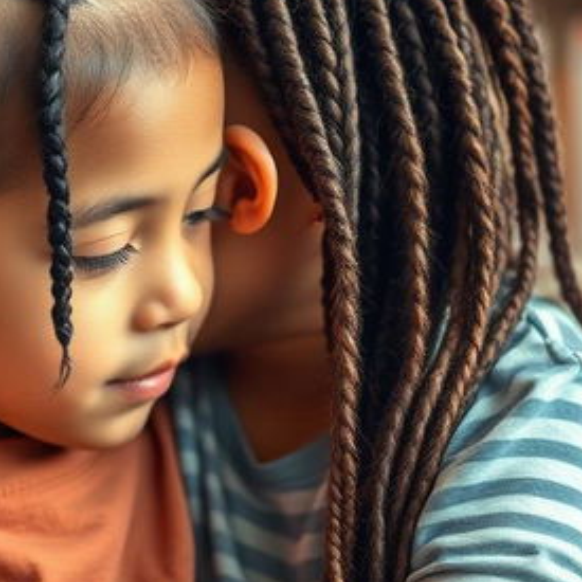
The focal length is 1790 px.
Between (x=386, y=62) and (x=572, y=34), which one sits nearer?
(x=386, y=62)

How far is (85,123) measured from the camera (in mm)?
802

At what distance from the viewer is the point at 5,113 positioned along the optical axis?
792 mm

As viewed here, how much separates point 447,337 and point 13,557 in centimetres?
24

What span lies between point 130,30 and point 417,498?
259mm

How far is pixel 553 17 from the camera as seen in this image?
91.2 inches

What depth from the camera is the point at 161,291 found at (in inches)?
32.9

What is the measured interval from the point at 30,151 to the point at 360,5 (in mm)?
221

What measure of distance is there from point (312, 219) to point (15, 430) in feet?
0.63

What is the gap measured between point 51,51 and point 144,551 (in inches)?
12.0

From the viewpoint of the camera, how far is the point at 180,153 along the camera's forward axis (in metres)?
0.83

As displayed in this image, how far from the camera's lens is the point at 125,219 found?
0.82m

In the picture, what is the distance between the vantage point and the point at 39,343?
0.82 metres

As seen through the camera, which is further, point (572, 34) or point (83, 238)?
point (572, 34)

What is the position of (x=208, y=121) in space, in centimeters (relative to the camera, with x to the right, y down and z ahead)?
(-4, -8, 86)

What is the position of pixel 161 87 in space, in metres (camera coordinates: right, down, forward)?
(-0.06, -0.09, 0.83)

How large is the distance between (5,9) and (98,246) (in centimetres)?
11

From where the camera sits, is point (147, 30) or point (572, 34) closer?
point (147, 30)

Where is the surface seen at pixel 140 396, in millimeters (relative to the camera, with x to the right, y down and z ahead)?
(-73, 52, 872)

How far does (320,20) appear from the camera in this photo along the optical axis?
0.91 metres

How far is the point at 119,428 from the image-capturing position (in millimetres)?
879
